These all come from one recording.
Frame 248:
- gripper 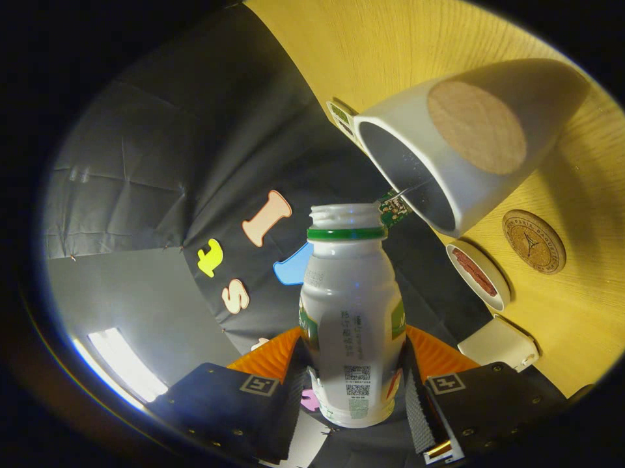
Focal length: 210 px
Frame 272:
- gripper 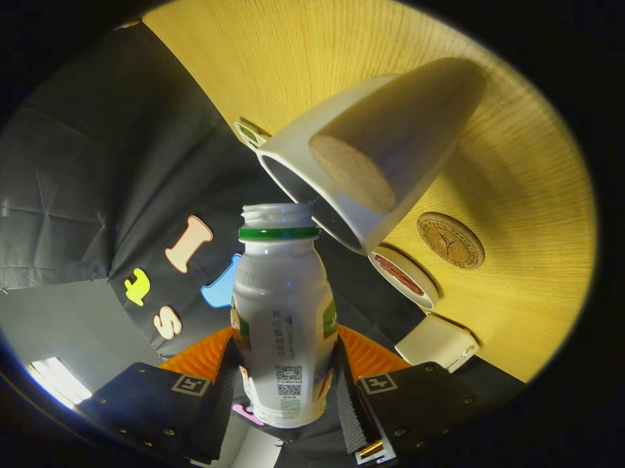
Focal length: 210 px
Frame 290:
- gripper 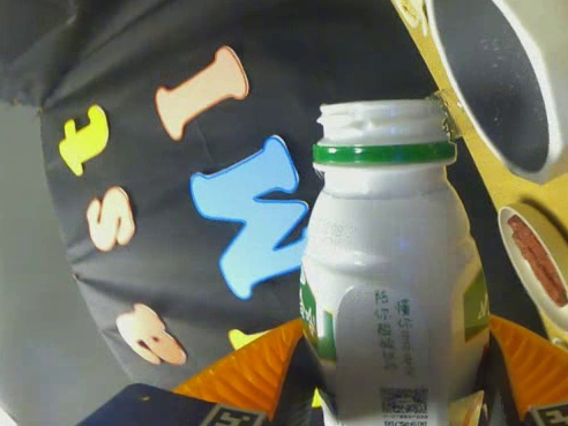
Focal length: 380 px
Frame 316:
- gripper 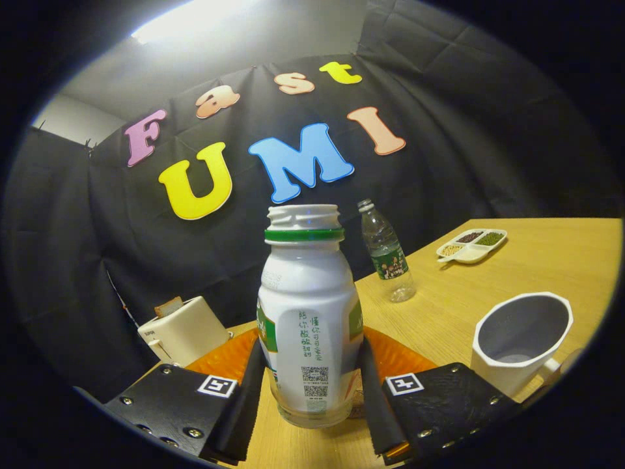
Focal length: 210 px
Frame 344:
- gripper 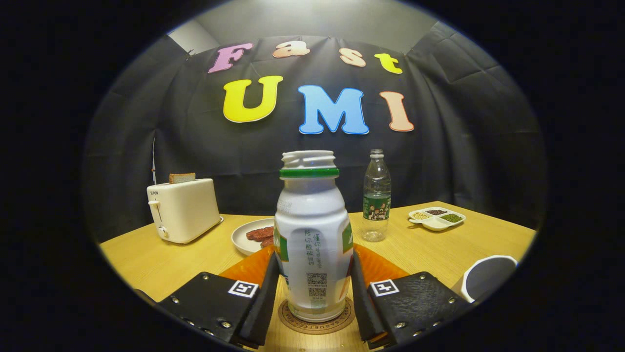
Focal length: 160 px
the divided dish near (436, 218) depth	35 cm
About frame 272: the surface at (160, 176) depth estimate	72 cm
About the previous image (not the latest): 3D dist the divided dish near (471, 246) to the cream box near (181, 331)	67 cm
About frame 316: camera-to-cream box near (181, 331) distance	29 cm
